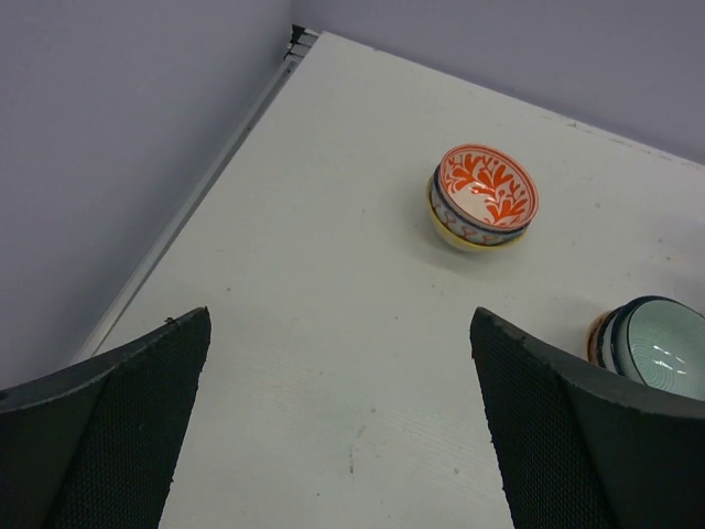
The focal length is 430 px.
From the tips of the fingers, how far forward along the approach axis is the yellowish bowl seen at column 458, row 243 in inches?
9.7
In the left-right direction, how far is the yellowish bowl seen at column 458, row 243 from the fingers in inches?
4.6 right
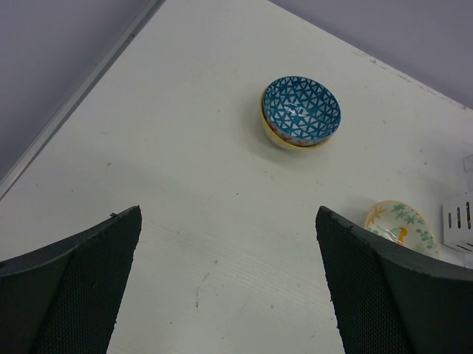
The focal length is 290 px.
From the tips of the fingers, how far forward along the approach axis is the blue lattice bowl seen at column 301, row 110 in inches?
12.4
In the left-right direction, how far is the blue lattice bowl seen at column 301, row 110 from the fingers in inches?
4.2 right
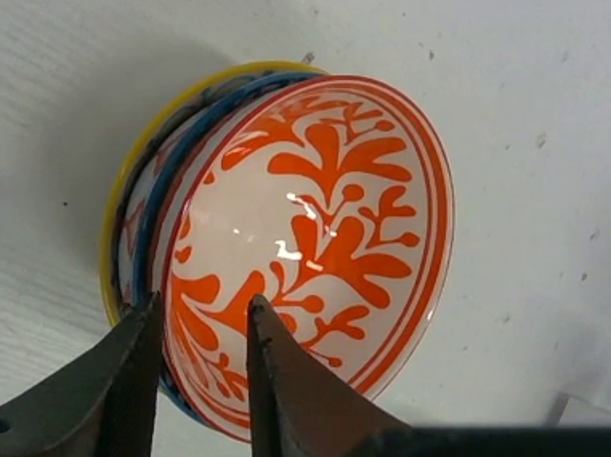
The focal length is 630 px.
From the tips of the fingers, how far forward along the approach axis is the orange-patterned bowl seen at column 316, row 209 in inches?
3.1
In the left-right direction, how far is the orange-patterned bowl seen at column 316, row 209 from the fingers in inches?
1.6 right
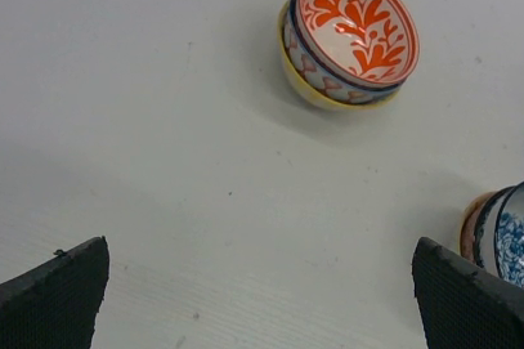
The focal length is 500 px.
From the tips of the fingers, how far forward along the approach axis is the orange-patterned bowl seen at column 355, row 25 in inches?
13.1
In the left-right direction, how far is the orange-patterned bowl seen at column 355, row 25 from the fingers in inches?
3.0 right
